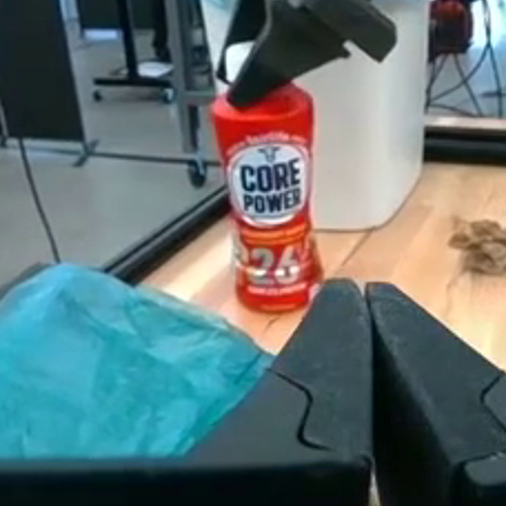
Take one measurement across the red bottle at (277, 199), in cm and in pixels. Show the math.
True size ~ 5.4 cm
Edges: (232, 207), (313, 194)
Size in the image = sqrt((313 - 232)**2 + (207 - 194)**2) = 82 px
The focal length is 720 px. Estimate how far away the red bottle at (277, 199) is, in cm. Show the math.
Depth = focal length * true size / size in the image = 720 * 5.4 / 82 = 47.4 cm
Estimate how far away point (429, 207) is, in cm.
67.2
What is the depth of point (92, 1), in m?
4.39
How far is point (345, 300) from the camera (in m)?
0.10
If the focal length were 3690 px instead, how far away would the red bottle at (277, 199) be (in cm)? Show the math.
Depth = focal length * true size / size in the image = 3690 * 5.4 / 82 = 243.0 cm
